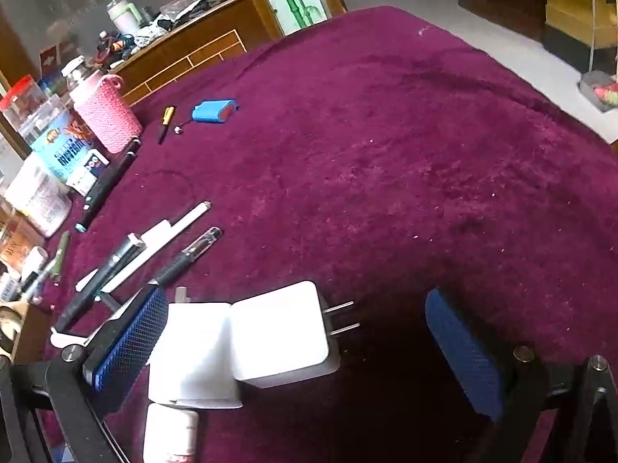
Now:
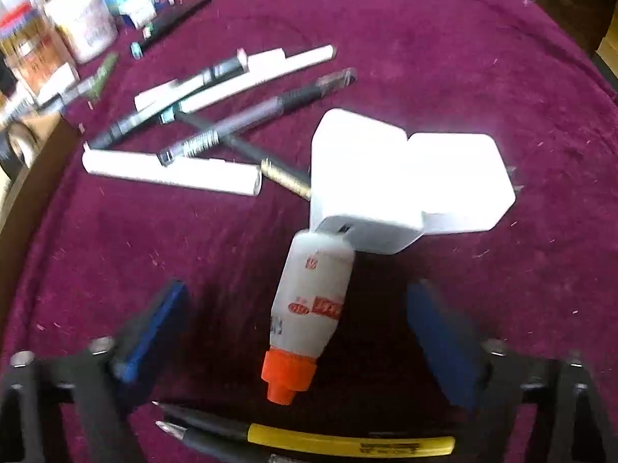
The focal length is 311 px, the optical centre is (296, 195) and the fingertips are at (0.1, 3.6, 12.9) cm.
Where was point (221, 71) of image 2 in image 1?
[121, 254]
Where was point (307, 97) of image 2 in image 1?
[179, 268]
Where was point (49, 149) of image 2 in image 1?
[27, 331]
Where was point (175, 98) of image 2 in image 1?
[95, 285]
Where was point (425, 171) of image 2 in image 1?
[243, 338]
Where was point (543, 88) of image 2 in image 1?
[434, 145]
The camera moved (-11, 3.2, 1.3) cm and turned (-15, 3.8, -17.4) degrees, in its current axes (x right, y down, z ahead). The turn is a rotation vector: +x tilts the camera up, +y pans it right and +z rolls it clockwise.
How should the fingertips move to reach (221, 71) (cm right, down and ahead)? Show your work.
Match in image 1: (121, 254)
Lens distortion: too large to triangulate
Depth by eye ≈ 21.3 cm
Right of the camera ≈ -5.6 cm
Down from the camera ≈ -9.3 cm
Offset = (right, down, depth) − fingertips = (-5.6, -9.3, 21.3) − (0.1, 3.6, 12.9) = (-5.7, -12.9, 8.4) cm
Between the fingers? no
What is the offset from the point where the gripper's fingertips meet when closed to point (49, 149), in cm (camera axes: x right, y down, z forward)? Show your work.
Match in image 1: (27, 331)
Lens distortion: too large to triangulate
Depth by eye ≈ 18.6 cm
Right of the camera ≈ -19.6 cm
Down from the camera ≈ -3.7 cm
Offset = (right, down, depth) − fingertips = (-19.6, -3.7, 18.6) − (0.1, 3.6, 12.9) = (-19.7, -7.3, 5.7) cm
Between the fingers? no
